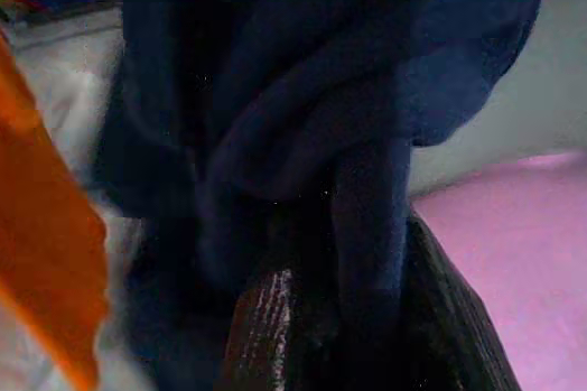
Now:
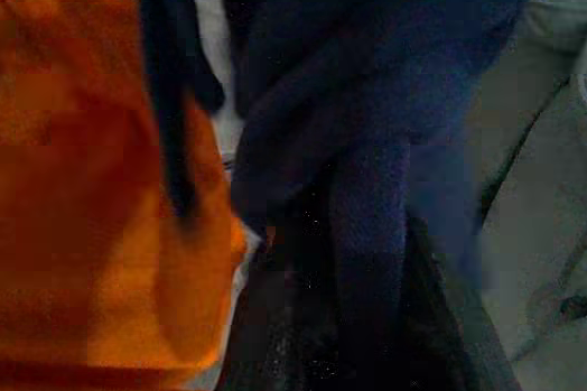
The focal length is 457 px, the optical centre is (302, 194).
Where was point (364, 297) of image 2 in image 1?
on the gripper
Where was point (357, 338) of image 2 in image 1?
on the gripper
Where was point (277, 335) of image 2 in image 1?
on the gripper
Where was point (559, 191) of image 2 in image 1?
hidden
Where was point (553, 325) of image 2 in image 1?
hidden
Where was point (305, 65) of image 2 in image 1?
on the gripper
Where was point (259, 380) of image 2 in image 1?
on the gripper
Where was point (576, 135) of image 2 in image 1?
hidden
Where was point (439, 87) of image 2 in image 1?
on the gripper
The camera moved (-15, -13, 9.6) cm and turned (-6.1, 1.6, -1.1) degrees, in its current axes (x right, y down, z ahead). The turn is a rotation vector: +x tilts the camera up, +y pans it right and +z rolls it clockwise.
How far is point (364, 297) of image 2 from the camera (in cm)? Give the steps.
Match in image 1: it moves with the camera, so can't triangulate
Depth by eye ≈ 6.6 cm
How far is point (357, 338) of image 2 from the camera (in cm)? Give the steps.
Match in image 1: it moves with the camera, so can't triangulate
Depth by eye ≈ 6.6 cm
